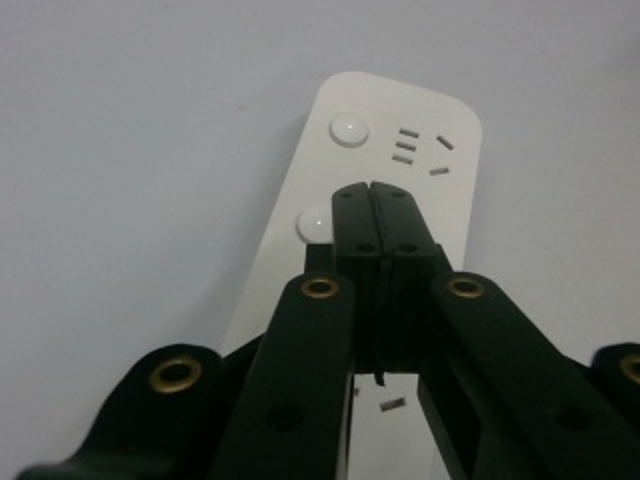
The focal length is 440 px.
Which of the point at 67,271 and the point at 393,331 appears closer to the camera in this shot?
the point at 393,331

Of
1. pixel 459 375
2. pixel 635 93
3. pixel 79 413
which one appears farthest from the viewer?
pixel 635 93

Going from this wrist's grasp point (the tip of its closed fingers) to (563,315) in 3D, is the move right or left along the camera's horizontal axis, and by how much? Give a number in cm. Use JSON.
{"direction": "right", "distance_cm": 9.0}

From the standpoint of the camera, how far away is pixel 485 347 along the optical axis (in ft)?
0.197

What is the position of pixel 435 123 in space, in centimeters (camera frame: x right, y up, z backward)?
(4.6, 4.7, -17.1)

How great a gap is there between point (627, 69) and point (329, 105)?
0.596ft

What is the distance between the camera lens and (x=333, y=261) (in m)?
0.087

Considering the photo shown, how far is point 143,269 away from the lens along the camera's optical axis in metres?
0.171

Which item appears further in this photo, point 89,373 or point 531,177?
point 531,177

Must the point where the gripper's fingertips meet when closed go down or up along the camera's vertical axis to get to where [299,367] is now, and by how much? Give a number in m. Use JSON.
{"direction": "down", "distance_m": 0.021}

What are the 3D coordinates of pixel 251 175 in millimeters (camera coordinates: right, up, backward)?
(-30, 28, -191)

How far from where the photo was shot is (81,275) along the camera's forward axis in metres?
0.169

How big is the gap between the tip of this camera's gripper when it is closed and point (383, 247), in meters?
0.026

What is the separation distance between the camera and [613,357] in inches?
2.34

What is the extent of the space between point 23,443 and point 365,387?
114mm

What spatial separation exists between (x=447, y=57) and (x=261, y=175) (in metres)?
0.122

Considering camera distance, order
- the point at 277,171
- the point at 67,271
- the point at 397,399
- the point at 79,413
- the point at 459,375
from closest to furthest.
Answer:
the point at 459,375
the point at 397,399
the point at 79,413
the point at 67,271
the point at 277,171

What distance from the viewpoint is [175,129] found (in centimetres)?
19.9

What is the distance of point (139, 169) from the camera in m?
0.190

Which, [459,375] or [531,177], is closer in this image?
[459,375]

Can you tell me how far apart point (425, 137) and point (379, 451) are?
11.3 cm

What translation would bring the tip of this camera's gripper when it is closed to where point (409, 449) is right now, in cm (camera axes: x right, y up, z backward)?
(1.6, -6.5, -1.7)

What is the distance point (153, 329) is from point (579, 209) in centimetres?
18.8

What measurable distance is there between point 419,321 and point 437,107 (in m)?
0.120

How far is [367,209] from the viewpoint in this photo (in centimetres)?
9.9

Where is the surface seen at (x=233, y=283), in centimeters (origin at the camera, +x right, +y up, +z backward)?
(-3.4, -1.7, -17.1)

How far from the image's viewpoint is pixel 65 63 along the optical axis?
213 millimetres
